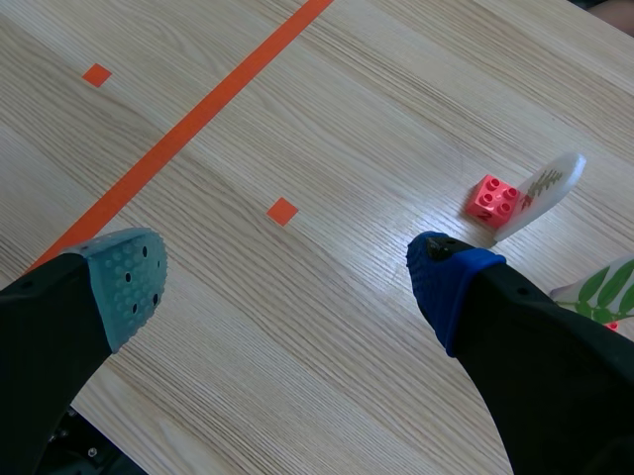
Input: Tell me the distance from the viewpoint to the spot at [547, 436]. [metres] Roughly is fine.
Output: About 0.07 m from the camera.
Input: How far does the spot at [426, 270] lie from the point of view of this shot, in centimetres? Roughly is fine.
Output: About 11 cm from the camera.
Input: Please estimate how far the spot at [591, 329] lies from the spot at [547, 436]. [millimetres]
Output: Around 23 mm.
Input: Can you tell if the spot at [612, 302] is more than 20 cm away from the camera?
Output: Yes.
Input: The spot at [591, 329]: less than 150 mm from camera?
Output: Yes.
